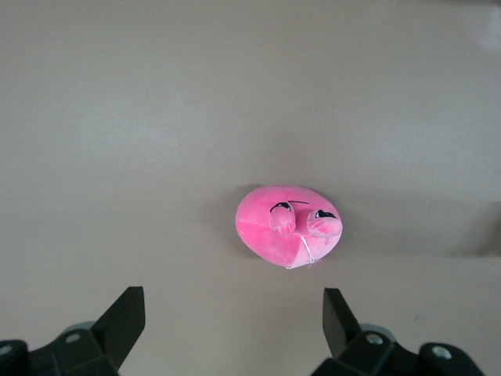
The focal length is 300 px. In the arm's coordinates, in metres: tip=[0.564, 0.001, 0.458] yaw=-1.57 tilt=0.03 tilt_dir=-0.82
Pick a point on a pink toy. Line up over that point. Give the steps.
Pink toy: at (287, 223)
Going straight down, the gripper lands at: (242, 213)
Gap right in the image ≈ 0.067 m
Gap up in the image ≈ -0.006 m
Image right, in the arm's axes = (cos(yaw), sin(yaw)) = (cos(-1.57), sin(-1.57)) = (0.001, -1.000)
Image up, in the arm's axes = (-sin(yaw), cos(yaw)) = (1.000, 0.001)
Move = gap right × image right + gap up × image up = 0.067 × (0.001, -1.000) + (-0.006) × (1.000, 0.001) = (-0.006, -0.067) m
New position = tip + move = (0.564, 0.001) + (-0.006, -0.067) = (0.558, -0.066) m
Length of the move = √((-0.006)² + (-0.067)²) = 0.067 m
Lined up to begin with (within 0.02 m)? 0.067 ≥ 0.02, so no
